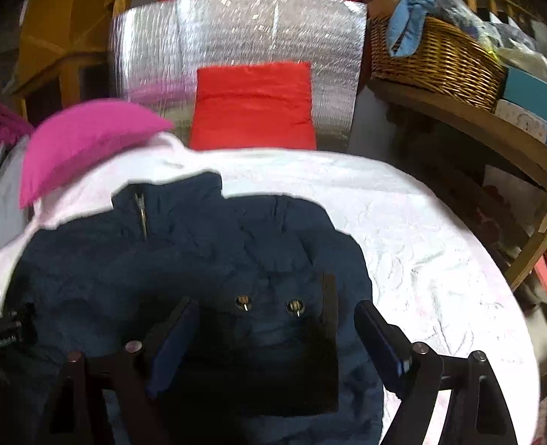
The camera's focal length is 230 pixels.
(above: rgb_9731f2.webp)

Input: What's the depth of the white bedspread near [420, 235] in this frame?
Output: 31.8 centimetres.
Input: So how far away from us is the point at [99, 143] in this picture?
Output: 35.6 centimetres.
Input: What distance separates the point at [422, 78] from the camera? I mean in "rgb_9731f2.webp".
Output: 40.9 centimetres.
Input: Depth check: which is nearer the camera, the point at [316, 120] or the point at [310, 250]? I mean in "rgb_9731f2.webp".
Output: The point at [310, 250].
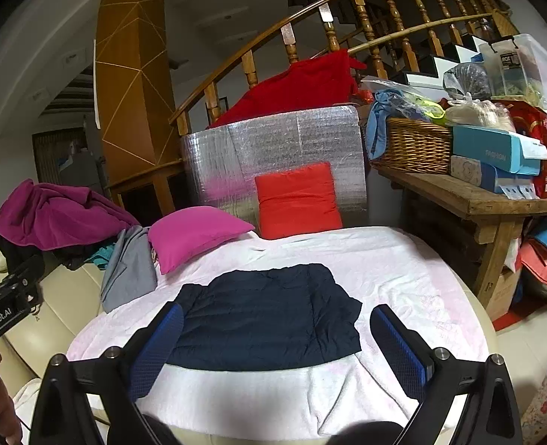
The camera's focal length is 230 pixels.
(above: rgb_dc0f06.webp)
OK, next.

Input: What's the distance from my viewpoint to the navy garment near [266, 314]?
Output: 48.6 centimetres.
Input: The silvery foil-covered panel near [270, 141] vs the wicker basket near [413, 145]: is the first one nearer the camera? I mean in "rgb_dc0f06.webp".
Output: No.
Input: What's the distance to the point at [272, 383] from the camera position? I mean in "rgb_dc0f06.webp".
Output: 37.2 centimetres.
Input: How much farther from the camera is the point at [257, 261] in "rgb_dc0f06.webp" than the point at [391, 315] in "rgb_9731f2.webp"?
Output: 67.5 centimetres.
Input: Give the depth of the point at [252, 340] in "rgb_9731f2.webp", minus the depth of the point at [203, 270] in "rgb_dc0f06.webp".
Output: -72.5 centimetres.
